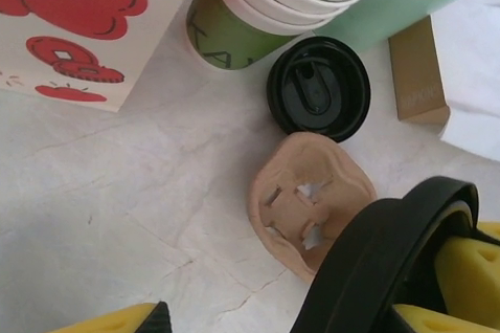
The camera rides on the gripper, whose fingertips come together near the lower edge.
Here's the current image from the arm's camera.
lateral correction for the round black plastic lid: right
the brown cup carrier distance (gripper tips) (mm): 265
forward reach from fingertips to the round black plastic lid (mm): 285
